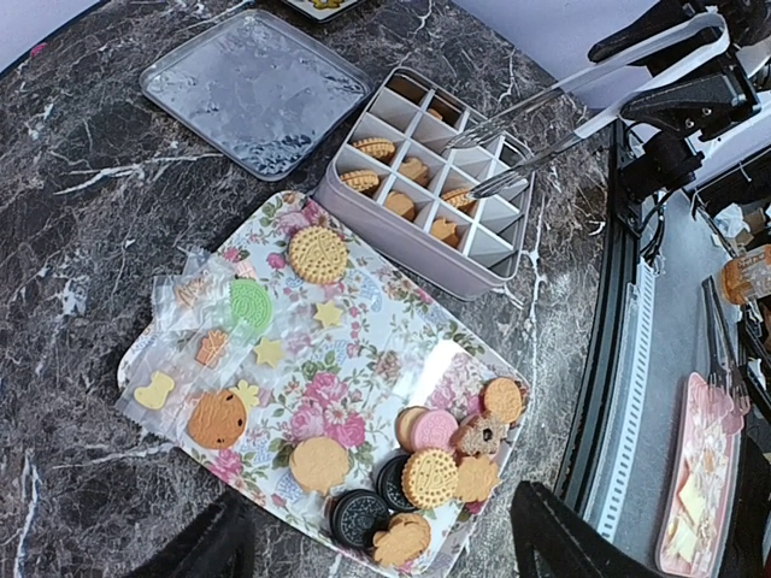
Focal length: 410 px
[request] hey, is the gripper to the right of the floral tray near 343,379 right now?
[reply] yep
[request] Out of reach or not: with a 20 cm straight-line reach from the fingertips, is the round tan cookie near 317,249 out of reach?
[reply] yep
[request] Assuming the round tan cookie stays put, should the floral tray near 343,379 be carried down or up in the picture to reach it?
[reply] up
